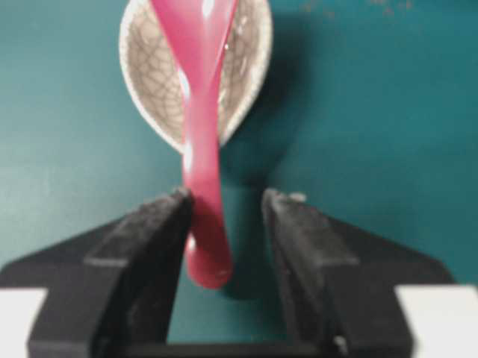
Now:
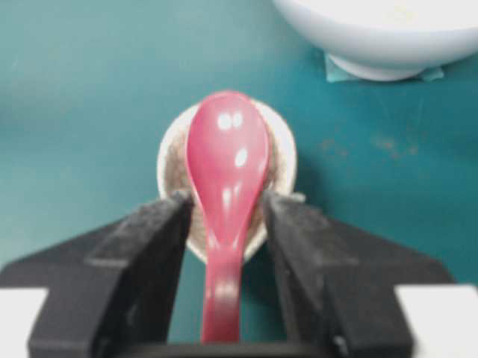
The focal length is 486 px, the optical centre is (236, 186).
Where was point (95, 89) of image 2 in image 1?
out of view
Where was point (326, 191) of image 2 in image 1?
[310, 60]
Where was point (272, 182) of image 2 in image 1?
[248, 56]
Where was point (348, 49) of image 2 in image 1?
out of view
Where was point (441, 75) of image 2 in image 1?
out of view
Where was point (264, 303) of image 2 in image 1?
[248, 187]
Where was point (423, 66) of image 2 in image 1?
out of view
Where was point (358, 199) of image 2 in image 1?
[346, 66]
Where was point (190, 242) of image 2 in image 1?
[161, 131]
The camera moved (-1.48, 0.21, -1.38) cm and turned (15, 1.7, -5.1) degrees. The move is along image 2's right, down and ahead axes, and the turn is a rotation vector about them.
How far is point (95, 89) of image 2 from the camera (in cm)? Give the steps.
Match in image 1: out of view, so can't triangulate
Estimated depth ≈ 28.6 cm
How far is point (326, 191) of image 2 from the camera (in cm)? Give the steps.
Match in image 1: (310, 60)
Lens distortion: small
Without the rotation = (310, 60) rotated by (-15, -1.7, 5.1) degrees = (298, 196)
Shift in x = 298 - 326 = -28 px
Pixels from centre = 298 - 236 = 62 px
Depth = (focal length · move right - pixels from centre · move ahead) / shift = (486 · (-1.48) - 62 · (-1.38)) / (-28) = (-719.28 - (-85.56)) / (-28) = -633.72 / (-28) = 22.6 cm
